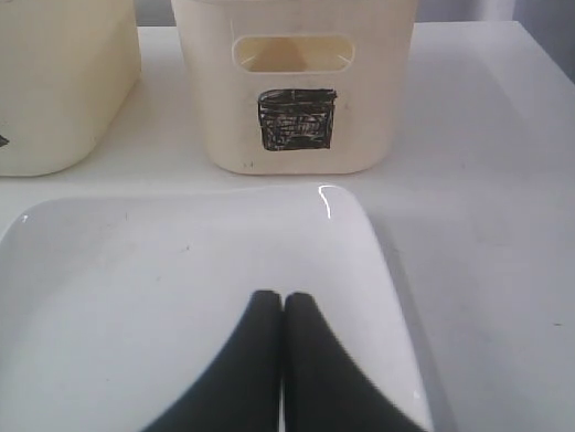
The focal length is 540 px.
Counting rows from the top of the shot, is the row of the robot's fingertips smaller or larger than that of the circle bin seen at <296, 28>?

The row number is larger for the robot's fingertips.

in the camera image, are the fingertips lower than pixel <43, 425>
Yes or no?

No.

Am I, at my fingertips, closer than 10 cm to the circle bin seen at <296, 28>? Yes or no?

no

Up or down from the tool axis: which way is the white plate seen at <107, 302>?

Go down.

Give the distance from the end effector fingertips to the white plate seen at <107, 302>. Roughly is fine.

25 cm in a straight line.

